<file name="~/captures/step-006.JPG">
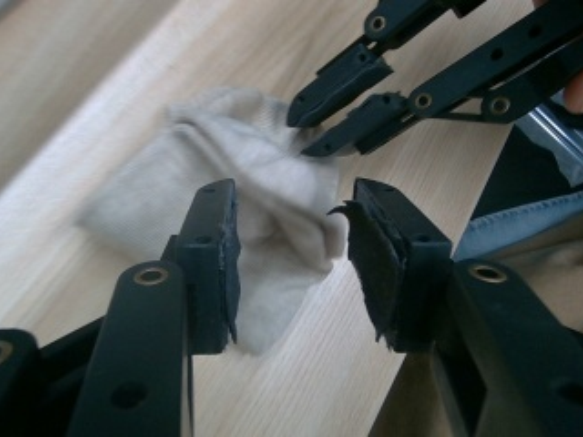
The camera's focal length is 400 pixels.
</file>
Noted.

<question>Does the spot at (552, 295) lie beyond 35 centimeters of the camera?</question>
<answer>No</answer>
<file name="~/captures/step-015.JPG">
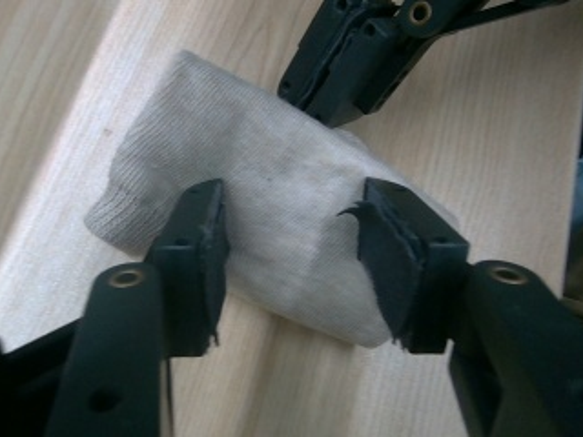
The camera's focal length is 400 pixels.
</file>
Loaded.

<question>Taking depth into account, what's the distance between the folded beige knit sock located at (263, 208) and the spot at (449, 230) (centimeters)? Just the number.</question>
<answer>4.3</answer>
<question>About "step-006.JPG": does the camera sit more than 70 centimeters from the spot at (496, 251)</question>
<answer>No</answer>
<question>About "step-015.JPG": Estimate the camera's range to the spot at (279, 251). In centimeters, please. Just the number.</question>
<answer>10.6</answer>
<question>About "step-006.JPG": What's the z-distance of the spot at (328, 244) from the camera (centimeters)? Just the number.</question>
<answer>15.7</answer>
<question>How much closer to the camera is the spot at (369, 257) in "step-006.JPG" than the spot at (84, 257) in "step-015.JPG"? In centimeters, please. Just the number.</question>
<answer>2.4</answer>
